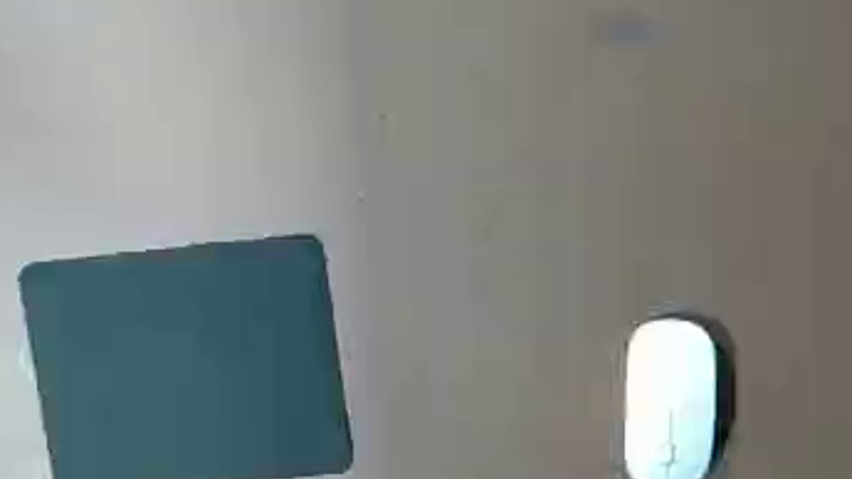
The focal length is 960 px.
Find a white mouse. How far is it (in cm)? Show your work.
Pixel: (670, 401)
Edges: (626, 401), (718, 405)
Size in pixels = sqrt((718 - 626)^2 + (405 - 401)^2) = 92 px
Real size ≈ 5.8 cm
Distance = focal length * real size / size in pixels = 960 * 5.8 / 92 = 60.5 cm
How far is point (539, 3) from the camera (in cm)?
60.9
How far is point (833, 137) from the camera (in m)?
0.612
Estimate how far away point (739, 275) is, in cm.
62.3
